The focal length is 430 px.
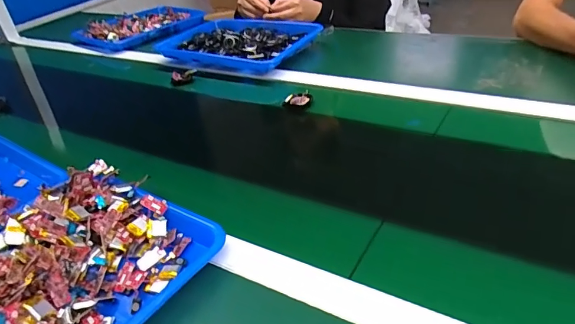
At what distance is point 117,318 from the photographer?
41.2 cm

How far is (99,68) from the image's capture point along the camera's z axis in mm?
1019

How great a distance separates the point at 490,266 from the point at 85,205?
2.311ft

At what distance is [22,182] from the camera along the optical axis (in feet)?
2.014

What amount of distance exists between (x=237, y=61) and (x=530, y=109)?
1.756 feet

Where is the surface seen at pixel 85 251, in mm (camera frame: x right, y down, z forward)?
(-215, 95, 459)

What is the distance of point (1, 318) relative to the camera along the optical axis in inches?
13.93

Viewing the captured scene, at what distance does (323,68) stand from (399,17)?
33.04 inches

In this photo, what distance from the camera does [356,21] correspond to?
112.3cm

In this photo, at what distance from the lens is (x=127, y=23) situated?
3.600 feet

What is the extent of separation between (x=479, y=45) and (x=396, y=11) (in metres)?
0.809

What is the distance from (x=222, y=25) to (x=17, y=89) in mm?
696

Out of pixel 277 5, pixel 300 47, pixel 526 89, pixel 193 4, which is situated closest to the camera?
pixel 526 89

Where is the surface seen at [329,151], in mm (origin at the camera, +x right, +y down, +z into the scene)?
(125, -33, 1294)

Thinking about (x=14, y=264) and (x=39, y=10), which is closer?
(x=14, y=264)

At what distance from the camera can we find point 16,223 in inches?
19.53

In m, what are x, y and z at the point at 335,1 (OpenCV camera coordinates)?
(0.124, -0.417, 1.123)

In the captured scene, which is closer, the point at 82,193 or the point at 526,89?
the point at 82,193

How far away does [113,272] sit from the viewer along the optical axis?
0.449m

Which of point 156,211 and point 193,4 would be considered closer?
point 156,211

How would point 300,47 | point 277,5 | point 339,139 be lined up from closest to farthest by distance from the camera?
point 300,47 < point 277,5 < point 339,139

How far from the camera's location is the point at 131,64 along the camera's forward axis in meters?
1.029

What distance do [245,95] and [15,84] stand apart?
2.699ft
